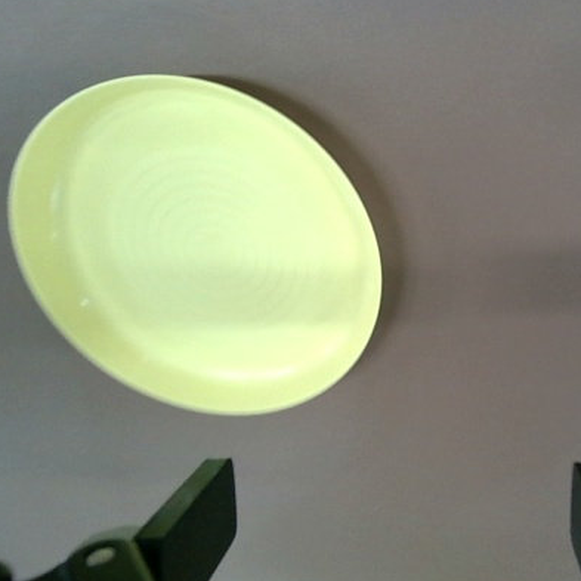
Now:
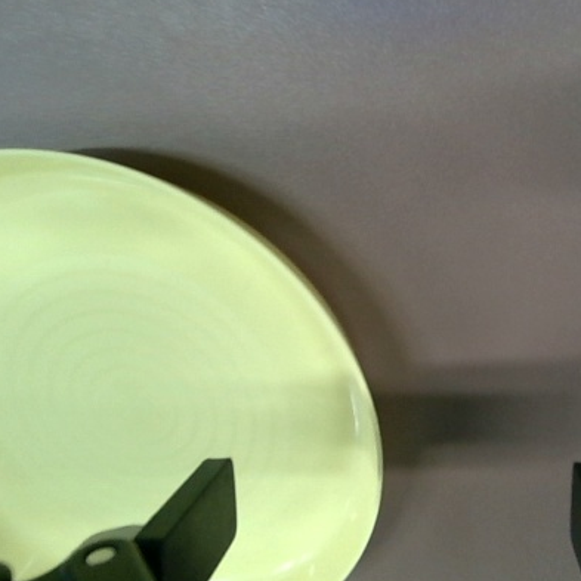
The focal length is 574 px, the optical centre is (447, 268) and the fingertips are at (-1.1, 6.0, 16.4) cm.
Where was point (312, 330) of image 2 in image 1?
[347, 218]
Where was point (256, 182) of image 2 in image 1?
[311, 102]
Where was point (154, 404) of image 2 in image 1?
[229, 252]
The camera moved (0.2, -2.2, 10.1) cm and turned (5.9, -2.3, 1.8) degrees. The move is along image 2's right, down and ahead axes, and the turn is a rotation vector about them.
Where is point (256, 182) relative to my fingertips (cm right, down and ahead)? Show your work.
Same point in image 1: (311, 102)
Lens distortion: small
Corrected for the turn = (311, 102) rotated by (-5.9, 2.3, -1.8) degrees = (334, 169)
Shift in x = 334 - 256 = 78 px
Pixels from centre = 334 - 447 = -113 px
Depth = (focal length * move right - pixels from centre * move ahead) / shift = (574 * 0.2 - (-113) * 10.1) / 78 = (114.8 - (-1141.3)) / 78 = 1256.1 / 78 = 16.1 cm
Right of the camera = (x - centre x) * depth / focal length = (256 - 447) * 16.1 / 574 = -5.4 cm
Down from the camera = (y - centre y) * depth / focal length = (182 - 268) * 16.1 / 574 = -2.4 cm
From the fingertips = (right, down, depth) - fingertips = (-5.4, -2.4, 16.1) - (-1.1, 6.0, 16.4) = (-4.3, -8.4, -0.3) cm
Between the fingers? no
